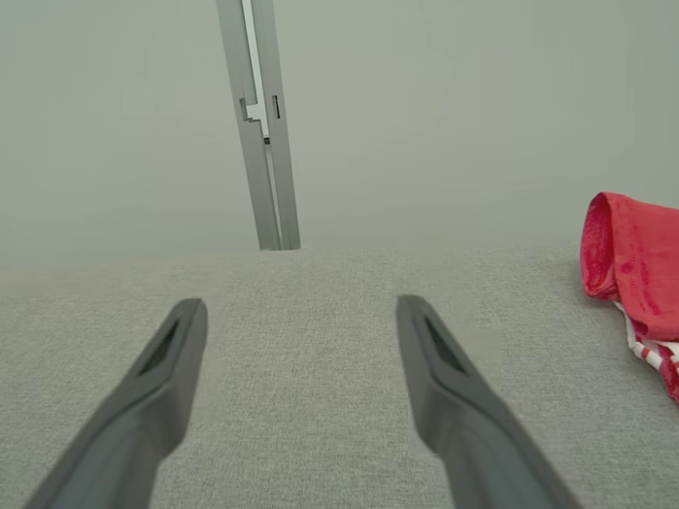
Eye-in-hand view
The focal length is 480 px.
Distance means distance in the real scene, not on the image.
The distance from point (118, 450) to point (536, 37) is 31.2 in.
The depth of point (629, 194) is 31.5 in.
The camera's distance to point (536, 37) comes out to 28.2 in.
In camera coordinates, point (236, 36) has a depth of 29.0 in.
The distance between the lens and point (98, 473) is 2.4 in.
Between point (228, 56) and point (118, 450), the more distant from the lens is point (228, 56).
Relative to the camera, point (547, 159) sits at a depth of 30.9 in.
